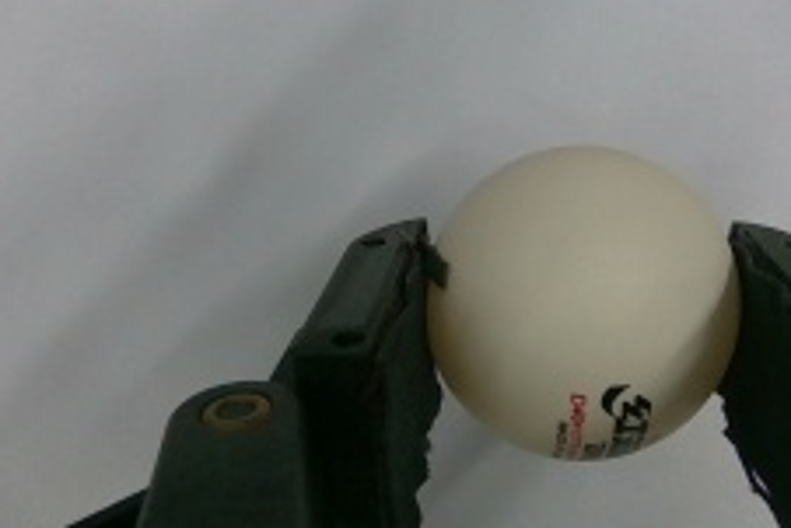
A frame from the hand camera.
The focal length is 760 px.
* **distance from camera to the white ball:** 7.4 cm
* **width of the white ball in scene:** 3.3 cm
